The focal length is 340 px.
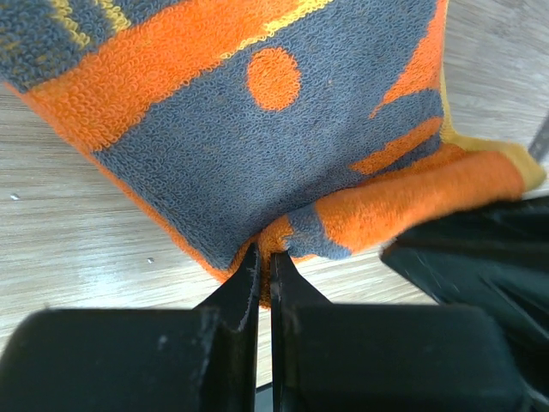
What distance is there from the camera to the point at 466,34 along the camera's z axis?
0.150m

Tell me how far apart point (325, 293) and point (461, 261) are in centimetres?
12.3

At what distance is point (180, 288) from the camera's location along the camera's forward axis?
15.7 centimetres

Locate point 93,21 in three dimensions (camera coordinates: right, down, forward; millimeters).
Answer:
(-43, -45, 80)

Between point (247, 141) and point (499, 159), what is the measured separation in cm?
10.3

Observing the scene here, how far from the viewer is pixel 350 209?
129 mm

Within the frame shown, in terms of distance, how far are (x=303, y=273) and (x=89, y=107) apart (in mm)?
146

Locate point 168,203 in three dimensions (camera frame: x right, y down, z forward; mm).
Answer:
(-36, -1, 115)

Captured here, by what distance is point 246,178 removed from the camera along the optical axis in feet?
0.408

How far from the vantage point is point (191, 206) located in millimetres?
120

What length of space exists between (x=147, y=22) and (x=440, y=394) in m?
0.096

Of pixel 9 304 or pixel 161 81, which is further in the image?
pixel 9 304

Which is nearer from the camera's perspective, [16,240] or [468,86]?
[16,240]

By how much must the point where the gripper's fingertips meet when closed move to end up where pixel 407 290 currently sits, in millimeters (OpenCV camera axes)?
(122, 56, 152)

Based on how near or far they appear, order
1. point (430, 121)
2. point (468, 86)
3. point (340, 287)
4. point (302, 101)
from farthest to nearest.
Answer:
point (340, 287), point (468, 86), point (430, 121), point (302, 101)

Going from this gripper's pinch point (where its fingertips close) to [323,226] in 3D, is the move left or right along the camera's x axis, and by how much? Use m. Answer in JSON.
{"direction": "right", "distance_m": 0.022}

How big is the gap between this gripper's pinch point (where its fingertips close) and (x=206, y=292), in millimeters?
43

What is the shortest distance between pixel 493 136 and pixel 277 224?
0.563ft

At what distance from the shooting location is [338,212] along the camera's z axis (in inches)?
5.08

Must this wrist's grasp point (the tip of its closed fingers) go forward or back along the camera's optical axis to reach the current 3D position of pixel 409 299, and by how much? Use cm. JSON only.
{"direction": "forward", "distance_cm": 16.5}

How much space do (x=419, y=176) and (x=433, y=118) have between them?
31 mm

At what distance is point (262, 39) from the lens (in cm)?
10.1

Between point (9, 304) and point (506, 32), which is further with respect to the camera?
point (506, 32)

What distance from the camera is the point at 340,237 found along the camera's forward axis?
128 millimetres

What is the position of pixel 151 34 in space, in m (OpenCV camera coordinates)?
(-0.032, -0.045, 0.087)

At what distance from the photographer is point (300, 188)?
0.136 m

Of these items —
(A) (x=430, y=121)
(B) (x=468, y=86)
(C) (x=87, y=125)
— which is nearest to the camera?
(C) (x=87, y=125)
